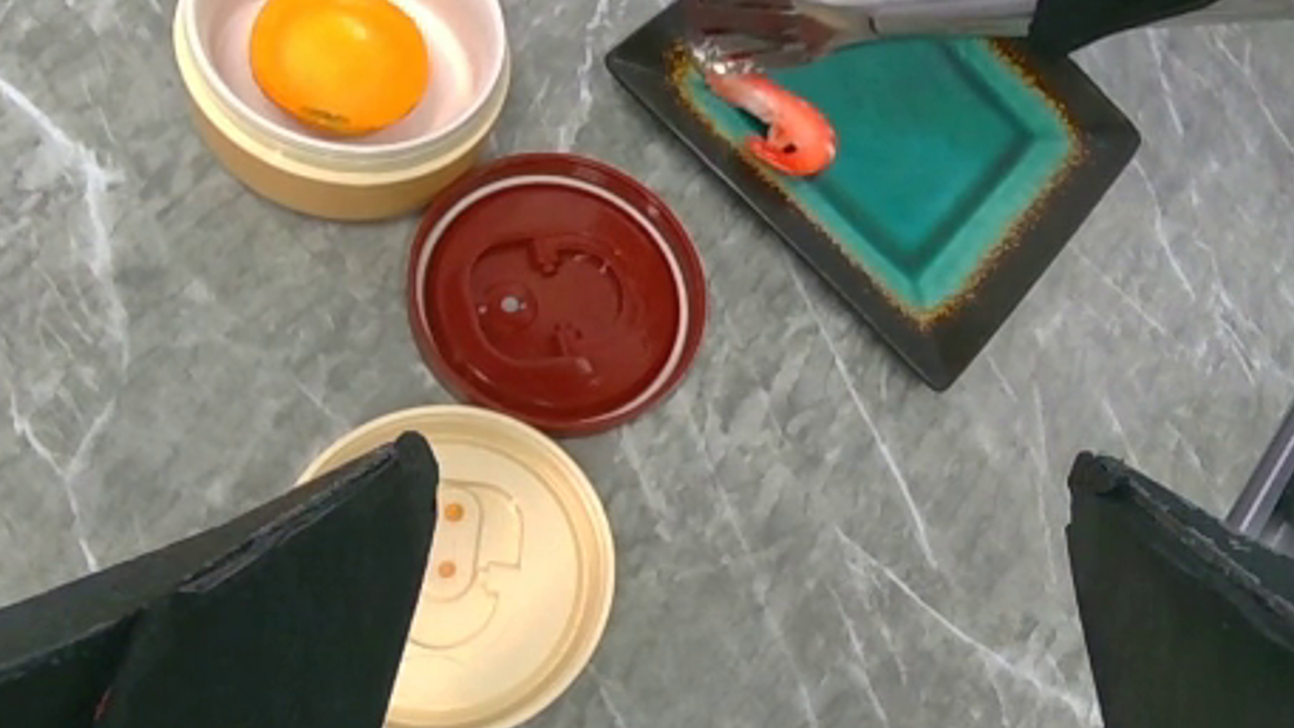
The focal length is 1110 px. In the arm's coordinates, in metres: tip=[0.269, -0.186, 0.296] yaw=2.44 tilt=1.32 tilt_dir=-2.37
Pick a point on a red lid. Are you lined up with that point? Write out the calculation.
Red lid: at (553, 276)
Spot straight below the gripper: (483, 689)
Offset right in the picture: about 0.008 m
Offset up in the picture: about 0.163 m
Picture right, in the arm's axes = (cos(yaw), sin(yaw)) = (cos(2.44), sin(2.44)) = (-0.764, 0.645)
Picture up, in the arm's axes = (-sin(yaw), cos(yaw)) = (-0.645, -0.764)
Move = offset right * picture right + offset up * picture up = 0.008 * (-0.764, 0.645) + 0.163 * (-0.645, -0.764) = (-0.111, -0.119) m
Target = tip + move = (0.269, -0.186) + (-0.111, -0.119) = (0.158, -0.305) m
Length of the move = sqrt((-0.111)^2 + (-0.119)^2) = 0.163 m
Lined up (within 0.02 m)? 0.163 >= 0.02, so no
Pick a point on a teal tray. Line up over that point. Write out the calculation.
Teal tray: at (981, 148)
Spot straight below the gripper: (483, 689)
Offset right in the picture: about 0.210 m
Offset up in the picture: about 0.273 m
Picture right, in the arm's axes = (cos(yaw), sin(yaw)) = (cos(2.44), sin(2.44)) = (-0.764, 0.645)
Picture up, in the arm's axes = (-sin(yaw), cos(yaw)) = (-0.645, -0.764)
Move = offset right * picture right + offset up * picture up = 0.210 * (-0.764, 0.645) + 0.273 * (-0.645, -0.764) = (-0.337, -0.073) m
Target = tip + move = (0.269, -0.186) + (-0.337, -0.073) = (-0.068, -0.259) m
Length of the move = sqrt((-0.337)^2 + (-0.073)^2) = 0.345 m
Lined up before the move (within 0.02 m)? 0.345 >= 0.02, so no
